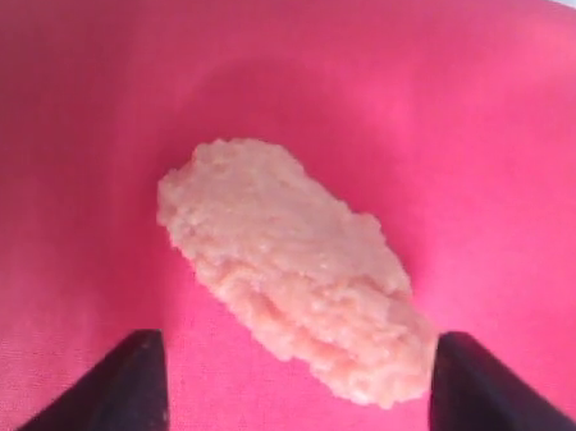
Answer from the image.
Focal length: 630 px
Query: What is the true 3D distance from the spot at pixel <237, 326> to the red cloth at <45, 241>? Report lengths in mm. Number only.
Result: 45
Query: What is the true 3D distance from the spot at pixel <361, 186> to the spot at pixel <80, 285>? Report lengths in mm. Number only.
Result: 68
Query: What is the true 3D distance from the spot at pixel <109, 170> to the spot at pixel <242, 352>? Report lengths in mm. Number only.
Result: 50
Query: What is the true 3D distance from the spot at pixel <40, 90> to the spot at pixel <438, 21>? Report lengths in mm. Number only.
Result: 95
Query: Let me know the depth of the red cloth at <45, 241>. Report lengths in mm. Number only.
Result: 128
